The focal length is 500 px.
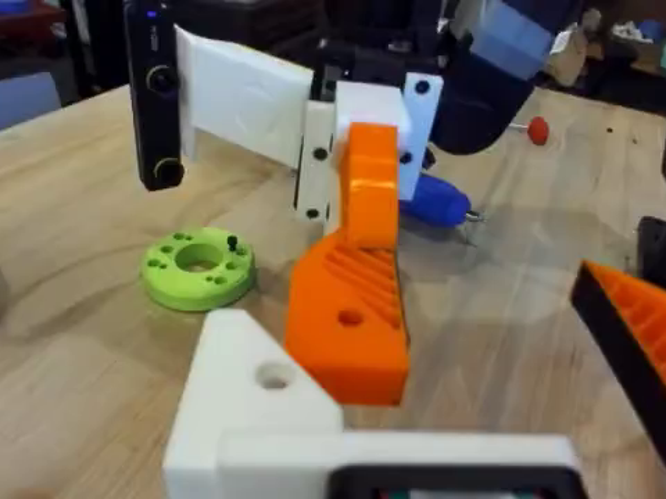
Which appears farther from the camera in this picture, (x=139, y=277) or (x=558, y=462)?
(x=139, y=277)

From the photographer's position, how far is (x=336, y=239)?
20.0 centimetres

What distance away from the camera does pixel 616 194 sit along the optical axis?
23.76 inches

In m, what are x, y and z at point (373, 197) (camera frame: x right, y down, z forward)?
(0.015, -0.019, 0.187)

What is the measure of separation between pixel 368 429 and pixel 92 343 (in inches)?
7.95

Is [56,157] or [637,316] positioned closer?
[637,316]

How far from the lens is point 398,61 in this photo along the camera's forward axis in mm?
249

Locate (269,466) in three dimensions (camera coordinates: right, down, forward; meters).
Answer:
(-0.012, 0.043, 0.099)

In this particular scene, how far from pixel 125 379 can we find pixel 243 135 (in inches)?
7.04

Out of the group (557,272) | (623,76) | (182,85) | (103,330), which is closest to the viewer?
(182,85)

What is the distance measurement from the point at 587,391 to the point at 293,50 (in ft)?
2.07

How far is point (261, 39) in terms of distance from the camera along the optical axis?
71.2 centimetres

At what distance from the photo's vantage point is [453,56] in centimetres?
33.1

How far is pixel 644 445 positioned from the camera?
32.7 cm

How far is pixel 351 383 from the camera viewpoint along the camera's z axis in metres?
0.15

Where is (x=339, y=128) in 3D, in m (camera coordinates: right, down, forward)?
(0.003, -0.050, 0.210)

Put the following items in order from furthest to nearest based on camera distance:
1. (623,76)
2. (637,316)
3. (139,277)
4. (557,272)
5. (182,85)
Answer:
(623,76) > (557,272) > (139,277) > (182,85) > (637,316)

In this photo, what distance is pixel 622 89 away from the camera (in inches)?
54.71

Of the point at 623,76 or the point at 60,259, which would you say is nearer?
the point at 60,259

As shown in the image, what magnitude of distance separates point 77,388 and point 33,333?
0.215ft

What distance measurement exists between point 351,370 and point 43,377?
0.27 meters

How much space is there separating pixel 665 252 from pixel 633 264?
0.177ft

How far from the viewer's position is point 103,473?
0.28 metres
